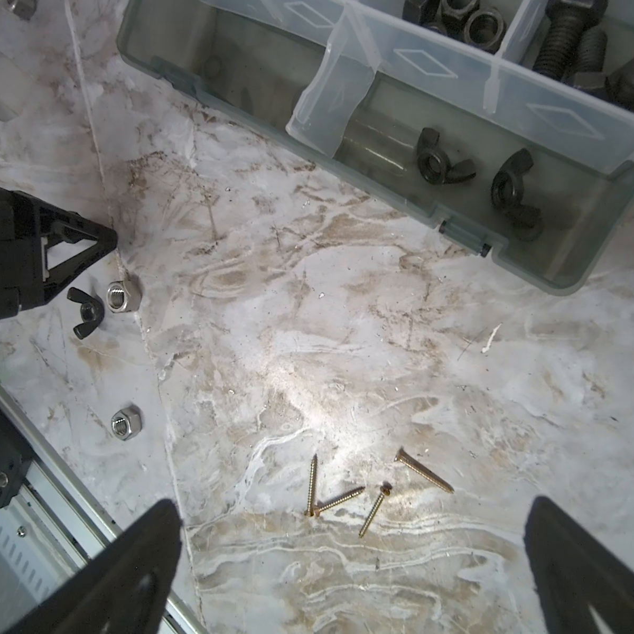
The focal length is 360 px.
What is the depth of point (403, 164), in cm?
22.0
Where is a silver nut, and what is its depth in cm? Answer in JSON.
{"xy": [123, 296], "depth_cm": 28.0}
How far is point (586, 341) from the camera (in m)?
0.196
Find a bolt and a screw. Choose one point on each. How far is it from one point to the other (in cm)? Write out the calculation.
Bolt: at (342, 498), depth: about 24.2 cm
Screw: at (405, 458), depth: about 22.6 cm
Difference in the image plane: about 5.1 cm
Depth difference = 24.2 - 22.6 = 1.6 cm
Straight-line distance = sqrt(difference in the image plane^2 + depth difference^2) = sqrt(5.1^2 + 1.6^2) = 5.3 cm
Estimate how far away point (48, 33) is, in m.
0.309
